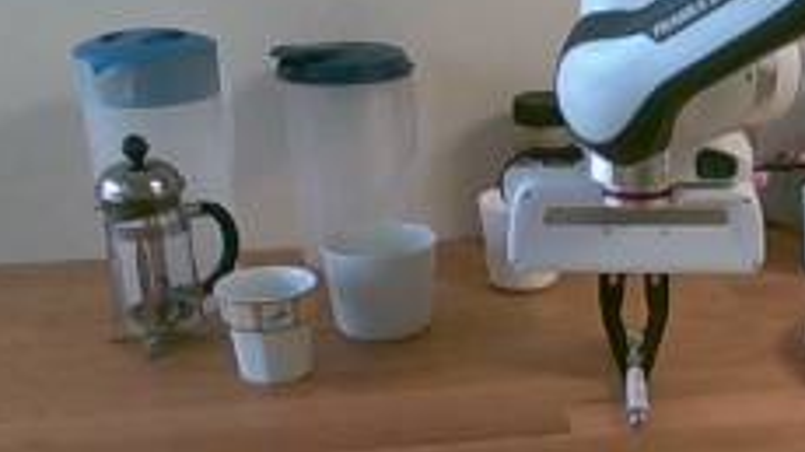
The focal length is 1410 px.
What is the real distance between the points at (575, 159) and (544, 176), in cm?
2.7
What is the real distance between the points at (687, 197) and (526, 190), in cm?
12.2
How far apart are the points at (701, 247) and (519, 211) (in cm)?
14.2
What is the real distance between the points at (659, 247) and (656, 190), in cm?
4.9
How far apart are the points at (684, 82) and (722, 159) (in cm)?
19.2
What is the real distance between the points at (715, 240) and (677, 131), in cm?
18.9
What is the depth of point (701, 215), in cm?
107.5
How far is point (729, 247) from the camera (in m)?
1.083
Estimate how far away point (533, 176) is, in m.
1.071
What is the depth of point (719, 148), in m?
1.040
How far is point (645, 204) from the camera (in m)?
1.057
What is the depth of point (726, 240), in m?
1.081
